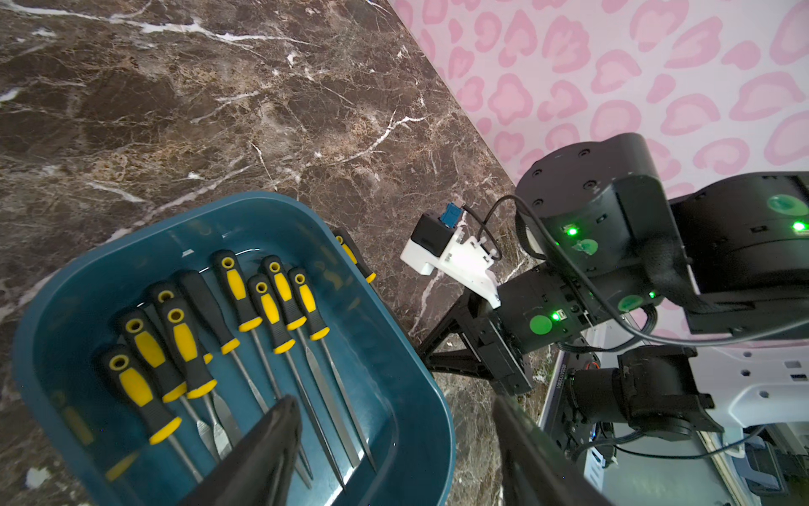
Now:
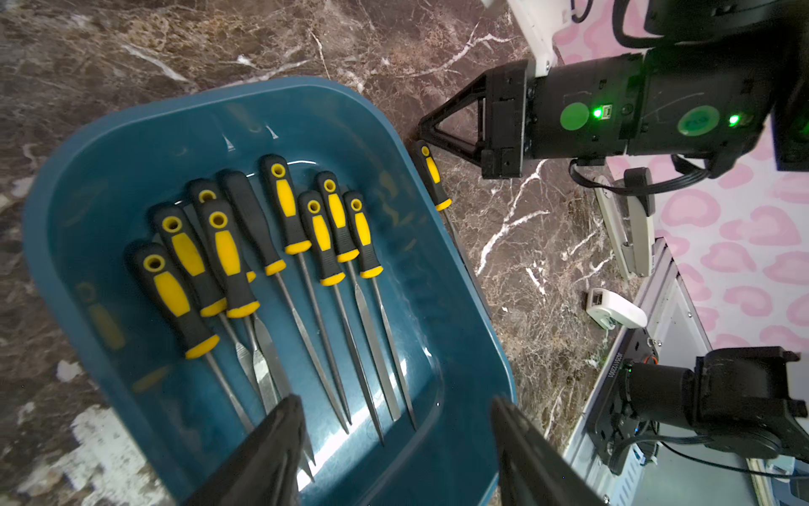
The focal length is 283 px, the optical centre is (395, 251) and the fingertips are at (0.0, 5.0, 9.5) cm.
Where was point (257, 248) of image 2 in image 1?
[212, 332]
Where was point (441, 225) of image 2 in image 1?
[369, 287]
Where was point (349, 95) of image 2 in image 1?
[286, 201]
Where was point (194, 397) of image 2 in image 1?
[159, 480]
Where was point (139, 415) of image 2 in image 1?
[114, 501]
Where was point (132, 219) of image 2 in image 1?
[99, 326]
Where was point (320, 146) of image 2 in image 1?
[264, 235]
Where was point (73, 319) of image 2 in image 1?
[53, 422]
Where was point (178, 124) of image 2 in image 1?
[142, 245]
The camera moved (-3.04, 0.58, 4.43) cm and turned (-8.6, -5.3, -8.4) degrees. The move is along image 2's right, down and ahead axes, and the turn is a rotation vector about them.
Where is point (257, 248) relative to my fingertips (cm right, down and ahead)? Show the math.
In image 1: (212, 332)
Lens distortion: small, but non-square pixels can throw off triangulation
Depth by eye: about 17.5 cm
Right of the camera = (x - centre x) * depth / focal length = (257 - 395) * 17.5 / 283 = -8.5 cm
Down from the camera = (y - centre y) * depth / focal length = (248 - 251) * 17.5 / 283 = -0.2 cm
Offset = (right, down, depth) - fingertips = (-8.5, -0.2, 17.5) - (0.0, 5.0, 9.5) = (-8.5, -5.2, 8.0) cm
Between the fingers? no
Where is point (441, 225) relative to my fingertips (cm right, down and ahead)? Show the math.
In image 1: (369, 287)
Lens distortion: small
Without the rotation = (369, 287) rotated by (8.6, 5.3, 8.4) degrees = (393, 242)
Shift in x = 393 - 441 = -48 px
Pixels from centre = 393 - 395 = -2 px
Depth = (focal length * move right - pixels from centre * move ahead) / shift = (283 * (-3.04) - (-2) * 4.43) / (-48) = (-860.32 - (-8.86)) / (-48) = -851.46 / (-48) = 17.7 cm
Right of the camera = (x - centre x) * depth / focal length = (441 - 395) * 17.7 / 283 = 2.9 cm
Down from the camera = (y - centre y) * depth / focal length = (225 - 251) * 17.7 / 283 = -1.6 cm
Offset = (right, down, depth) - fingertips = (2.9, -1.6, 17.7) - (0.0, 5.0, 9.5) = (2.9, -6.6, 8.2) cm
Between the fingers? no
